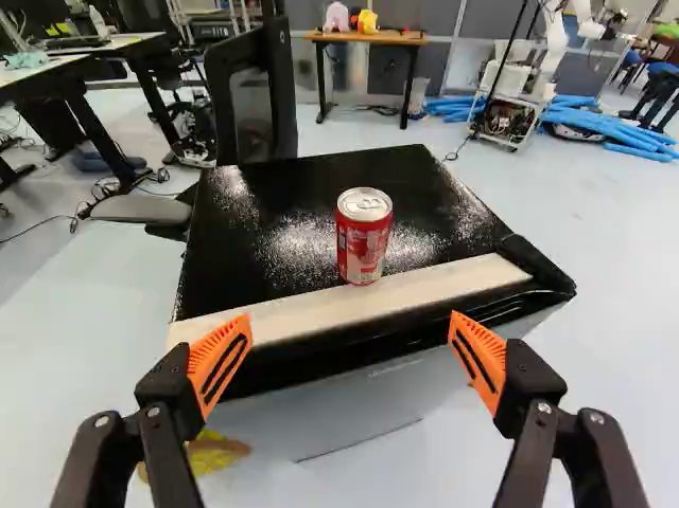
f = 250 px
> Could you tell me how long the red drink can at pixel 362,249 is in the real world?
About 4.4 inches.
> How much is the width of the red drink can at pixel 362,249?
I'd estimate 2.1 inches.
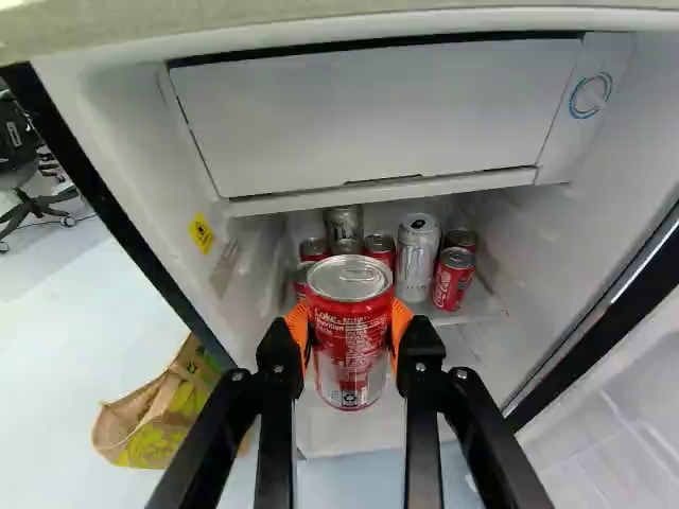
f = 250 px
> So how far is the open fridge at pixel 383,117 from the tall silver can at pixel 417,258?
Around 8.9 inches.
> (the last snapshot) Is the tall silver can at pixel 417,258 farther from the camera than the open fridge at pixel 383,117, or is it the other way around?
The tall silver can is farther.
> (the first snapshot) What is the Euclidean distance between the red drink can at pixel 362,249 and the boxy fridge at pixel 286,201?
It comes to 8.8 inches.
